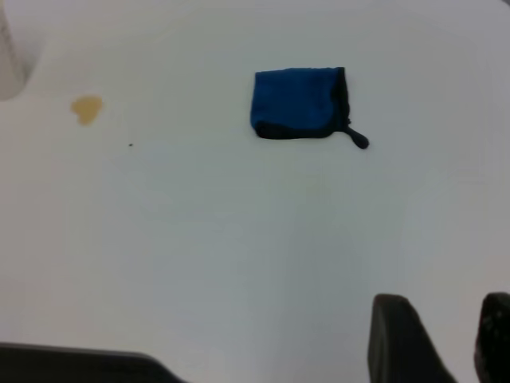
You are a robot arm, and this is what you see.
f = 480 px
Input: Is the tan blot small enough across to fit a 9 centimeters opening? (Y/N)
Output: Y
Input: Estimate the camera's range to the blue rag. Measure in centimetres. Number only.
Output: 62.3
